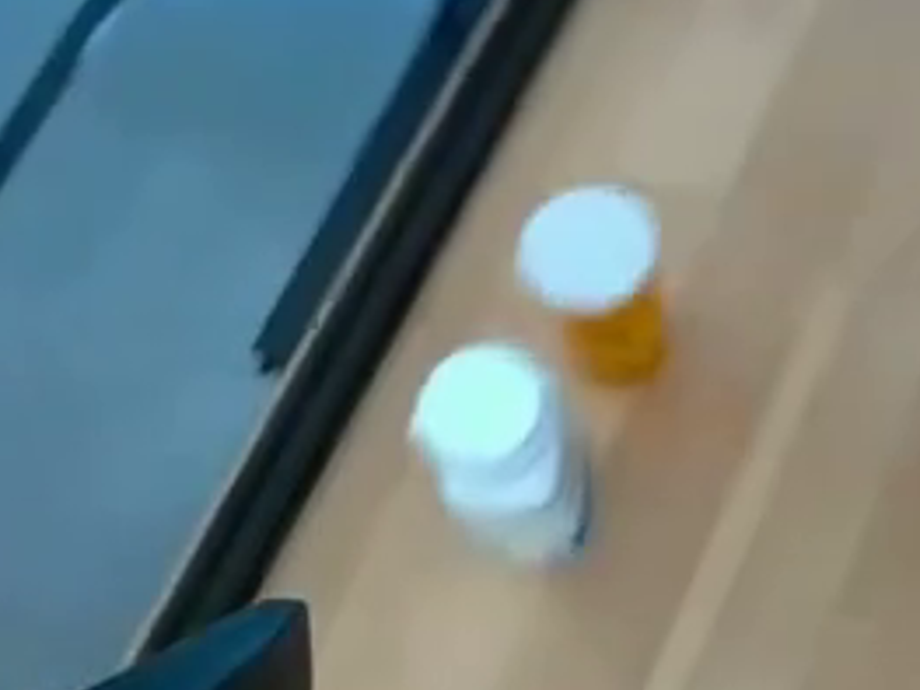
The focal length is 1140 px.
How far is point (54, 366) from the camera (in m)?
1.620
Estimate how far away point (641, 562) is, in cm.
39.5
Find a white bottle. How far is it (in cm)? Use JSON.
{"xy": [491, 422], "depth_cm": 33.4}
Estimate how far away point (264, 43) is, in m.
1.778
